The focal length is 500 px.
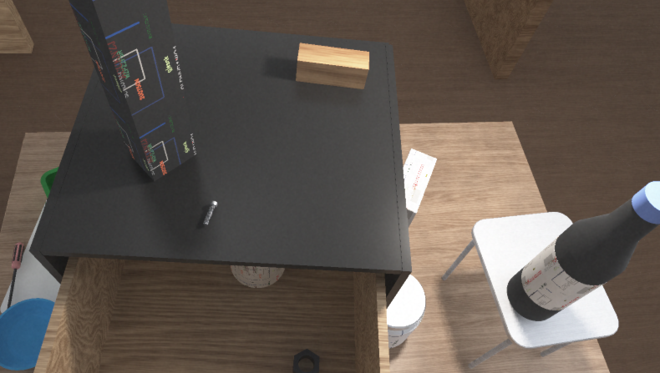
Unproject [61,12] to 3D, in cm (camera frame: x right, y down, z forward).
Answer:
(-105.2, -68.0, 194.0)

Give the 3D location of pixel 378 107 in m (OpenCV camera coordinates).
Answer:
(0.047, -0.078, 0.494)

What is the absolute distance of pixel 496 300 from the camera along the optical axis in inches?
23.22

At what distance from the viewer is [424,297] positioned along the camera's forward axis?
0.65 meters

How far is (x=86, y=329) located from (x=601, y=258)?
18.38 inches

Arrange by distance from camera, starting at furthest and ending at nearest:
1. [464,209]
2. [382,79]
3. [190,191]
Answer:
[464,209], [382,79], [190,191]

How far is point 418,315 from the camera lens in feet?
2.09

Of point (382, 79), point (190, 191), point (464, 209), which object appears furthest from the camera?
point (464, 209)

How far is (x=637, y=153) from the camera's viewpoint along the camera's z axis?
1.89 m

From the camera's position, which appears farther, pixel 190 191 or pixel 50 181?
pixel 50 181

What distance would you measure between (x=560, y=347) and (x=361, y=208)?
0.43 m

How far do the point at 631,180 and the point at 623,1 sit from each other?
1.08m

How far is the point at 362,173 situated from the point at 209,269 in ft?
0.72

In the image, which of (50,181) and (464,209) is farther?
(464,209)

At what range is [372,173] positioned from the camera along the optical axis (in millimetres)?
452

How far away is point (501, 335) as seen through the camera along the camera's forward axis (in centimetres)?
73.6

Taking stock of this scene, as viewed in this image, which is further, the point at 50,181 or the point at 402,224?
the point at 50,181

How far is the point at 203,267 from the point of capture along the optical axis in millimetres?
555

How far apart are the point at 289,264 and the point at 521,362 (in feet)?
1.58

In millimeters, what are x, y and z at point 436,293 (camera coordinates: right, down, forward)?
(161, 161, 759)

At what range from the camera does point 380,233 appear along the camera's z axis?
1.380ft

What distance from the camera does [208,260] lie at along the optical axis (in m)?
0.39

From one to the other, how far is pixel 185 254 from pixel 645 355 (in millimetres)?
1561
